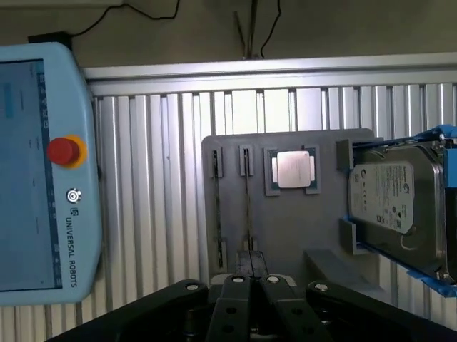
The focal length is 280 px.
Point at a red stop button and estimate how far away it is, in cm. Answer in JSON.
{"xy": [65, 151], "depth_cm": 29.2}
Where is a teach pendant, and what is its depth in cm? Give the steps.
Location: (43, 214)
Edge pixels: (51, 42), (51, 303)
Size in the image = 303 - 42 = 261 px
Actual size ≈ 29.6 cm
Distance = focal length · actual size / size in the image = 280 · 29.6 / 261 = 31.8 cm
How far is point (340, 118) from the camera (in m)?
0.347
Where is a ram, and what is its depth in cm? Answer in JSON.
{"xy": [246, 199], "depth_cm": 34.0}
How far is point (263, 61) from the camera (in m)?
0.346
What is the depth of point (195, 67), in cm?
34.7
